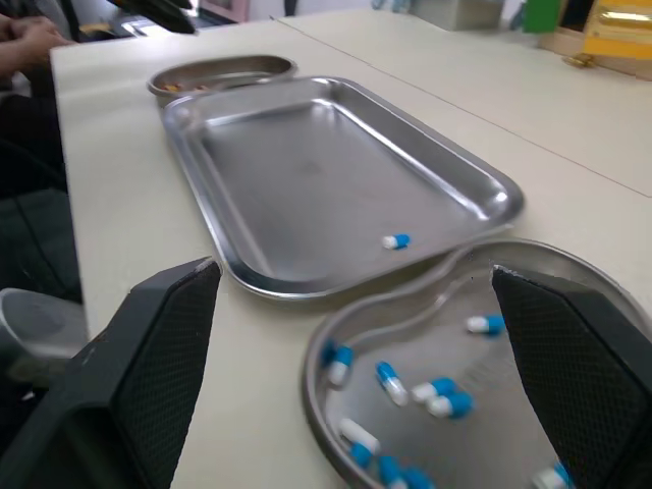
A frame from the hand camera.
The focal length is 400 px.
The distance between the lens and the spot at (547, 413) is 7.8 centimeters.
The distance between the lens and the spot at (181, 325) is 7.6 centimeters.
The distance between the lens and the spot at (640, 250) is 25.6 centimeters.
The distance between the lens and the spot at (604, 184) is 32.0 centimeters.
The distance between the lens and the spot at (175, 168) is 35.2 centimeters.
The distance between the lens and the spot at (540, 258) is 23.0 centimeters.
